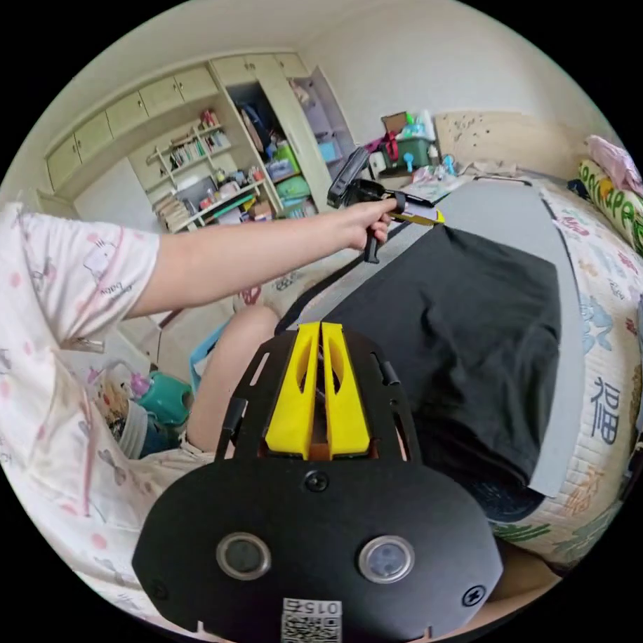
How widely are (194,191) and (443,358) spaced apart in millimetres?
4250

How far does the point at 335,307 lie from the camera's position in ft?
1.91

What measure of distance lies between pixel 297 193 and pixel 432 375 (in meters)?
4.24

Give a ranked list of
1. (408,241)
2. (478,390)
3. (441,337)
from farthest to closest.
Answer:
(408,241)
(441,337)
(478,390)

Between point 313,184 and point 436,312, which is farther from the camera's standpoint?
point 313,184

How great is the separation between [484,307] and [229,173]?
458.5 cm

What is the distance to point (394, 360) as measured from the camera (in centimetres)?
36.4

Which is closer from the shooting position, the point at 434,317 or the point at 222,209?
the point at 434,317

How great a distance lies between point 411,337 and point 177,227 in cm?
365.6

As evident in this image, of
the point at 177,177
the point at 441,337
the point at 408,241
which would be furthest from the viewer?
the point at 177,177

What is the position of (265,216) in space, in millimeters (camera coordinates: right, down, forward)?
(-1038, -1967, 3357)

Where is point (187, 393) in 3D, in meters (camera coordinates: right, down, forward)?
(-1.437, 0.754, 1.749)

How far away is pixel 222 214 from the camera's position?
3.10 meters

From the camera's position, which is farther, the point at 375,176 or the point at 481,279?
the point at 375,176

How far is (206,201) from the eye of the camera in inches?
110.77

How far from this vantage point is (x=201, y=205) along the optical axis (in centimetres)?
279.9

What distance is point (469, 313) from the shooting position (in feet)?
1.18

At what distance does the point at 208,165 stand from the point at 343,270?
4.22 m

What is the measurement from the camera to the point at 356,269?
2.369 ft

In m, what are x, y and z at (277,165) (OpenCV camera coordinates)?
(-0.829, -2.991, 3.087)

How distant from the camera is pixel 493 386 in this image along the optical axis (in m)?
0.24

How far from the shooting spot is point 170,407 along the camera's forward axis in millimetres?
1491

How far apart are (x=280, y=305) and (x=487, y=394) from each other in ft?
2.33
